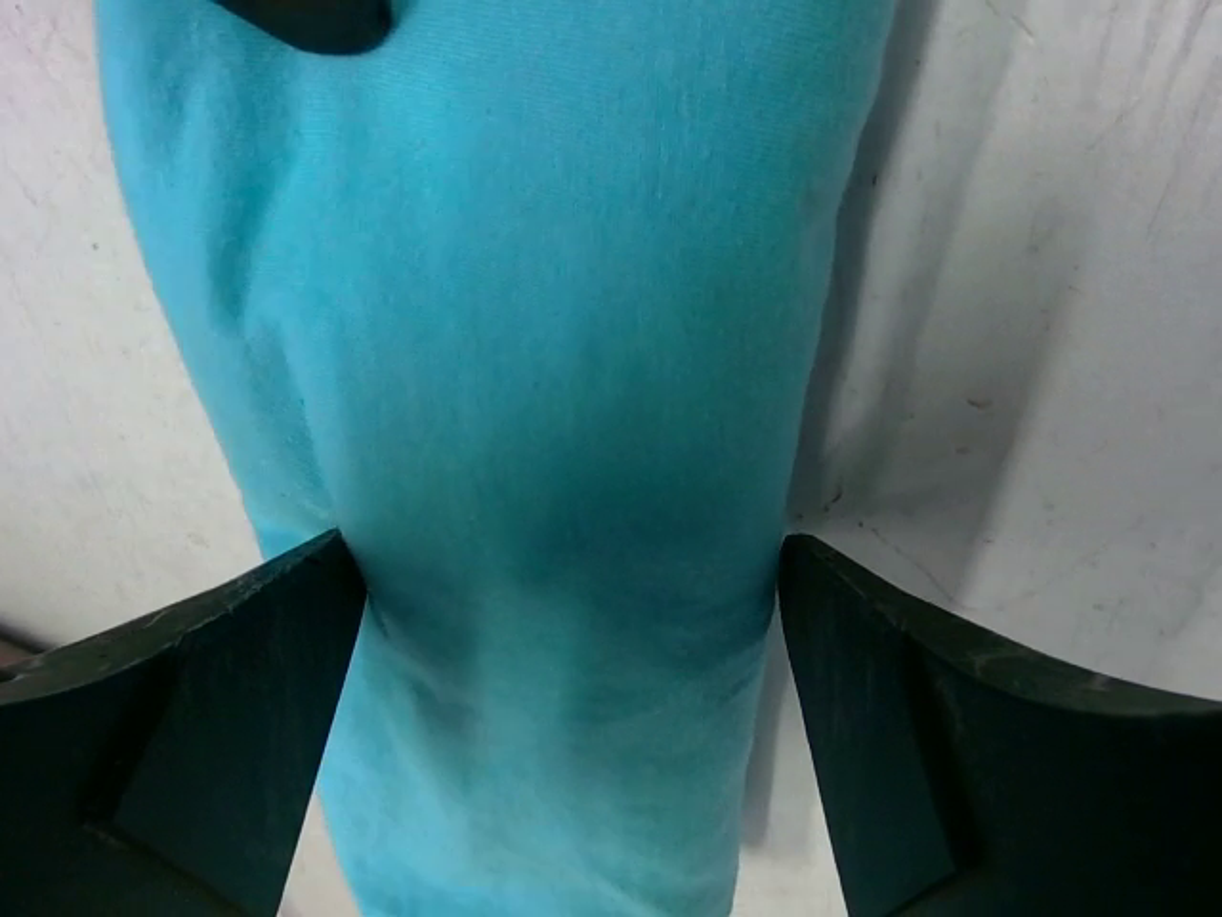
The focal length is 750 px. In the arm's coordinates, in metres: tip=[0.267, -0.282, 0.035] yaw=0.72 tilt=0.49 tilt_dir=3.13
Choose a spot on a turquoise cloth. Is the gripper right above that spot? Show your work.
Turquoise cloth: pixel (489, 268)
Going straight down, the gripper lands at: (569, 550)
Offset right in the picture: about -0.004 m
Offset up in the picture: about 0.061 m
Picture right, in the arm's axes = (cos(yaw), sin(yaw)) = (cos(0.72), sin(0.72)) = (0.752, 0.659)
Picture up, in the arm's axes = (-sin(yaw), cos(yaw)) = (-0.659, 0.752)
Move = offset right * picture right + offset up * picture up = -0.004 * (0.752, 0.659) + 0.061 * (-0.659, 0.752) = (-0.043, 0.043) m
Target = tip + move = (0.267, -0.282) + (-0.043, 0.043) = (0.224, -0.239) m
Distance to move = sqrt((-0.043)^2 + 0.043^2) = 0.061 m
Lined up (within 0.02 m)? 0.061 >= 0.02, so no
